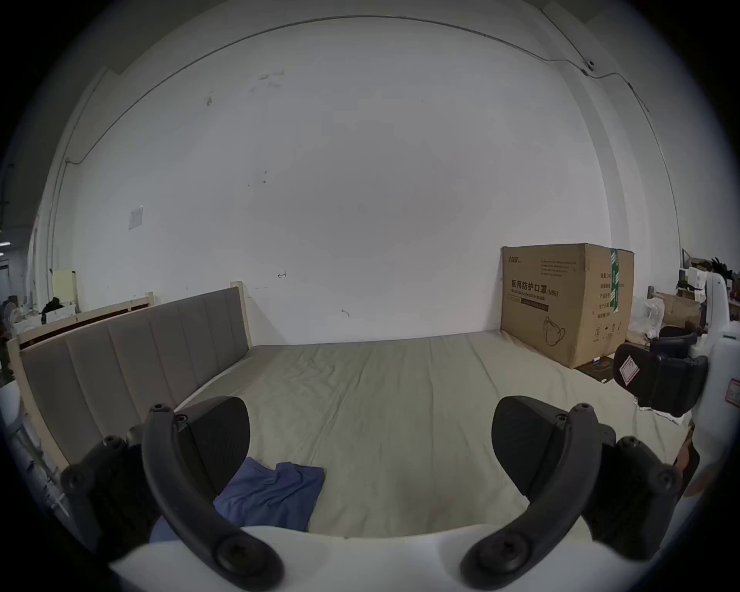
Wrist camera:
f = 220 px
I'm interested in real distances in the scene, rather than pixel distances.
(1) From the spot at (486, 183), how far is the spot at (211, 391)? Answer in a sentence.
Solution: Between the spot at (486, 183) and the spot at (211, 391), the distance is 1658 millimeters.
(2) depth check: the spot at (553, 315) beyond the spot at (211, 391)?
Solution: Yep
(3) depth from camera for the spot at (537, 278)
Answer in a sentence.
Solution: The depth of the spot at (537, 278) is 839 millimeters.
(4) Is the spot at (420, 216) less than 2000 millimeters from the camera?
Solution: Yep
(5) Give an estimate of the distance between the spot at (527, 262) and the spot at (553, 315). Answer in a sentence.
Solution: The distance separating the spot at (527, 262) and the spot at (553, 315) is roughly 308 millimeters.
(6) distance from camera to the spot at (527, 262)? Answer in a sentence.
Solution: In this image, the depth of the spot at (527, 262) is roughly 910 millimeters.
(7) Does the spot at (486, 183) lie beyond 2500 millimeters of the camera?
Solution: Nope
(8) What depth does the camera see the spot at (446, 137) at? Answer in a sentence.
Solution: The range from the camera to the spot at (446, 137) is 977 millimeters.
